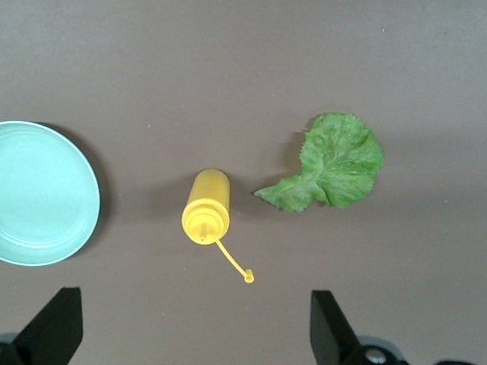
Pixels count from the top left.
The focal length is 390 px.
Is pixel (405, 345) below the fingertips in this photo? Yes.
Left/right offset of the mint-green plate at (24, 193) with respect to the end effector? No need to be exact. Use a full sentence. The side offset from the fingertips to the mint-green plate at (24, 193) works out to 256 mm left.
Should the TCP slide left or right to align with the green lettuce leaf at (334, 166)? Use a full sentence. Relative to the end effector, the green lettuce leaf at (334, 166) falls on the right.
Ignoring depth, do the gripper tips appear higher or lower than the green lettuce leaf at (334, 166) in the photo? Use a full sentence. The gripper tips are lower in the photo.
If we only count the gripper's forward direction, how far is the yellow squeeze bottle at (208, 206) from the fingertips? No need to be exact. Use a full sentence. Counting only the direction the gripper points, the yellow squeeze bottle at (208, 206) is ahead of the jaw tips by 217 mm.
